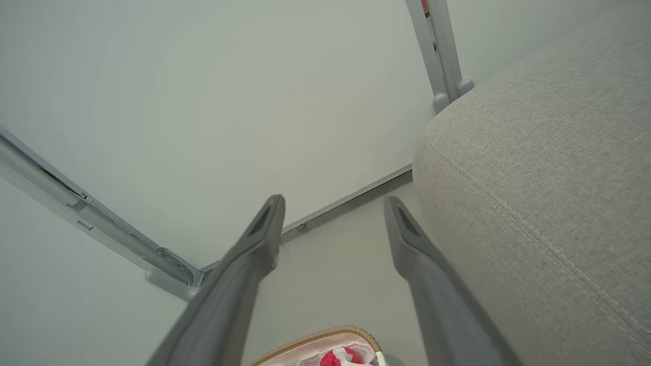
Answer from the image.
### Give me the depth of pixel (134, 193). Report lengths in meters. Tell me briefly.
The range from the camera to pixel (134, 193) is 0.699 m.

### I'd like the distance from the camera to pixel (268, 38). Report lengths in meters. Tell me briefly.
Pixel (268, 38) lies at roughly 0.533 m from the camera.

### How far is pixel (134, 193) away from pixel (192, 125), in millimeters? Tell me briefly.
Straight-line distance, pixel (134, 193) to pixel (192, 125): 291 mm.

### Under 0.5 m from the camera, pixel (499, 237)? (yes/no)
Yes.

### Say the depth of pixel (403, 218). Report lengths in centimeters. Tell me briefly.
The depth of pixel (403, 218) is 9.5 cm.

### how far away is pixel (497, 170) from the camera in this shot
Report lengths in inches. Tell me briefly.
The estimated depth of pixel (497, 170) from the camera is 10.2 in.

